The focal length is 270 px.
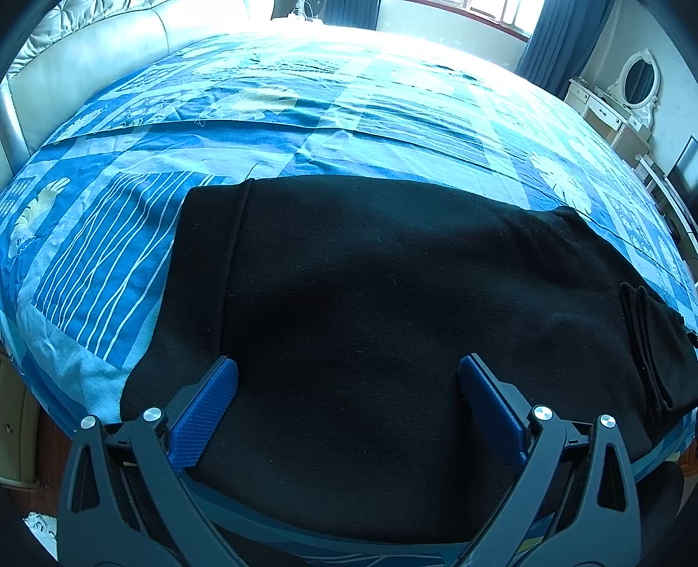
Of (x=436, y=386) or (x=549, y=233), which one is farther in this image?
(x=549, y=233)

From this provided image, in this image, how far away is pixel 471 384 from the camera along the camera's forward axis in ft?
0.32

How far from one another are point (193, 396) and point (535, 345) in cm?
16.0

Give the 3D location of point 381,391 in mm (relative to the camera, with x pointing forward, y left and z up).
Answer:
(101, -13, -44)

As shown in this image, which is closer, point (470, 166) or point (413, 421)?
point (413, 421)

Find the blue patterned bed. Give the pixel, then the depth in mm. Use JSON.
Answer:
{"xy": [305, 109], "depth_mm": 260}

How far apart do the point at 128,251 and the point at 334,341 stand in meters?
0.16

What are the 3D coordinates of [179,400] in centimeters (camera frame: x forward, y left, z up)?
(7.1, 5.7, -4.0)

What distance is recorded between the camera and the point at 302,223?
129mm

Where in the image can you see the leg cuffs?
(645, 340)

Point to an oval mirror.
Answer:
[631,97]

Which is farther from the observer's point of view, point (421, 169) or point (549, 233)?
point (421, 169)

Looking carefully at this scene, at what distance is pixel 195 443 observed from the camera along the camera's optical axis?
65 mm

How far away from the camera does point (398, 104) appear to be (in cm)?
29.5

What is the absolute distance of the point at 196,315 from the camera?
11.2 cm

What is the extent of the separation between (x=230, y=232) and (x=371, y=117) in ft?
0.73

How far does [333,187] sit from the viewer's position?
0.462 feet

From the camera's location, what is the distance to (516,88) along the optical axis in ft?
2.05

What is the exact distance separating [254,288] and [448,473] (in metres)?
0.12

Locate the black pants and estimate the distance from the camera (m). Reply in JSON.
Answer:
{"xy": [392, 284], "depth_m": 0.119}

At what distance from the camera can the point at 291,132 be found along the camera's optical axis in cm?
22.8
